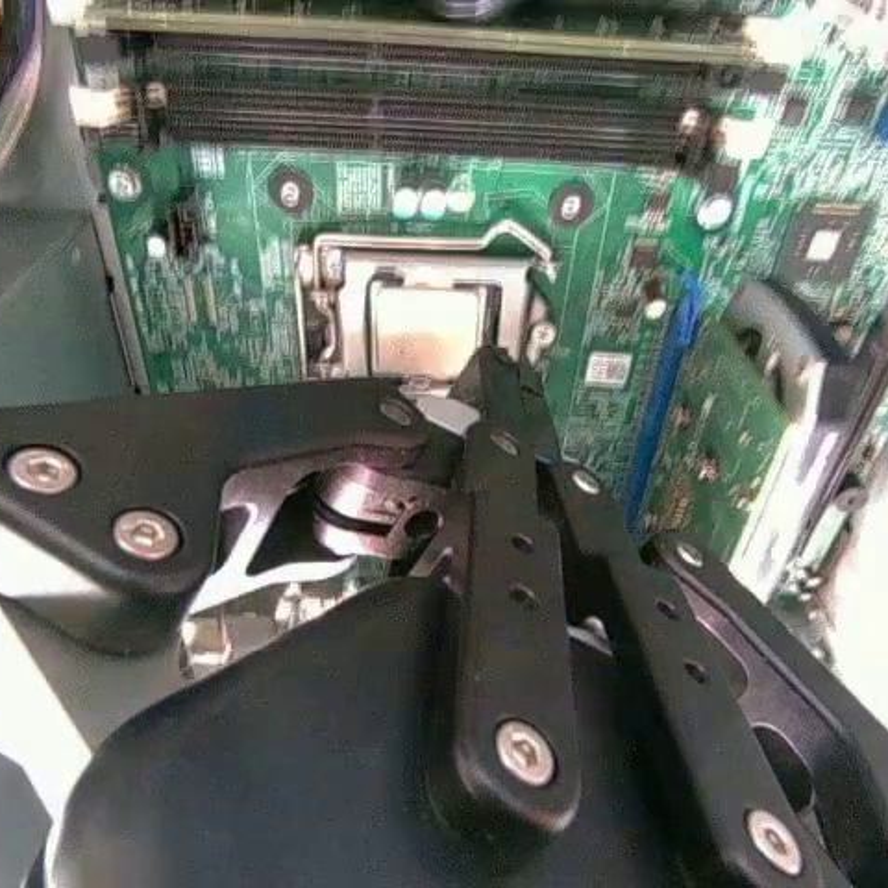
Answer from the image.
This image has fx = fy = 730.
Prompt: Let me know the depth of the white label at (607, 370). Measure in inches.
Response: 9.1 inches

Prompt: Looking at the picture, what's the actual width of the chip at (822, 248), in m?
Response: 0.022 metres

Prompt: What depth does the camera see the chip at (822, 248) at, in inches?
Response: 8.0 inches

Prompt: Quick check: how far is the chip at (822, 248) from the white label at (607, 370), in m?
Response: 0.069 metres

